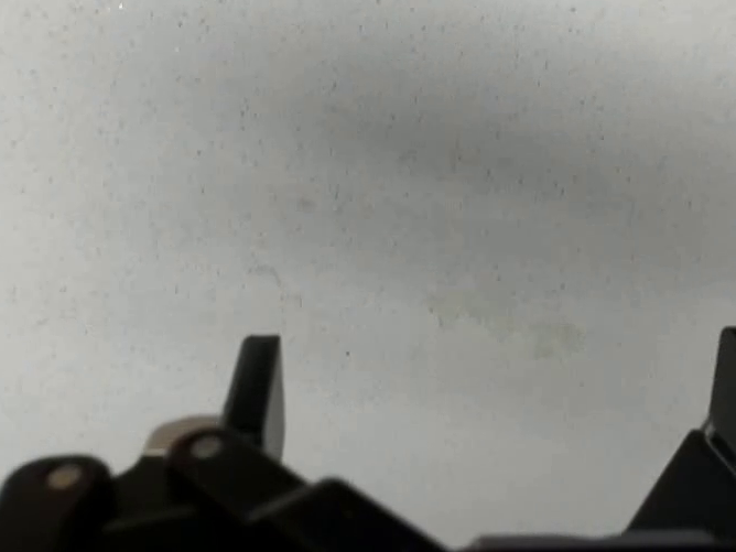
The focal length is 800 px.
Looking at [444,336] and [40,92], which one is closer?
[40,92]

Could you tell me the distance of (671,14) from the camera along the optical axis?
53.2 centimetres

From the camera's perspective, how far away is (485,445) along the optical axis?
70.4 cm

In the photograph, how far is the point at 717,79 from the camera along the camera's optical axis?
55.9 centimetres

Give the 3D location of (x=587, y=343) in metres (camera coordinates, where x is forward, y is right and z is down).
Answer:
(0.661, 0.179, 0.055)

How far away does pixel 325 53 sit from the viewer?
519 millimetres

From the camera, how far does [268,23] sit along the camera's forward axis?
50.5 cm

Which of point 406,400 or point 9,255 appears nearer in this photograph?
point 9,255

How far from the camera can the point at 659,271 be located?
633 mm

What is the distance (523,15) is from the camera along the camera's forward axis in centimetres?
52.2

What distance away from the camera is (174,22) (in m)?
0.498

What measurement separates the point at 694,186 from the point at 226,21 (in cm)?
35.6

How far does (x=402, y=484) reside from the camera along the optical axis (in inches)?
28.13

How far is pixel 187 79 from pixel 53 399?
283mm

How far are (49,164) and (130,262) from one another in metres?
0.089

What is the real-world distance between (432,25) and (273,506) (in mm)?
467

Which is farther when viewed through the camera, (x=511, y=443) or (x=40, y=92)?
(x=511, y=443)

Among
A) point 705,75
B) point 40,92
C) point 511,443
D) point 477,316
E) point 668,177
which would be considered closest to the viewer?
point 40,92

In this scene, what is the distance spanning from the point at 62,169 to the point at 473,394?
36.7 cm

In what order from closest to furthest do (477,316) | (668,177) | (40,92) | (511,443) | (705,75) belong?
(40,92)
(705,75)
(668,177)
(477,316)
(511,443)

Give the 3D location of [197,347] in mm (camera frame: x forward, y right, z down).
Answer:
(619, -132, 55)

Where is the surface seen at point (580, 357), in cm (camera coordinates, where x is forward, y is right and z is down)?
(66.7, 17.4, 6.7)

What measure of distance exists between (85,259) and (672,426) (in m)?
0.515
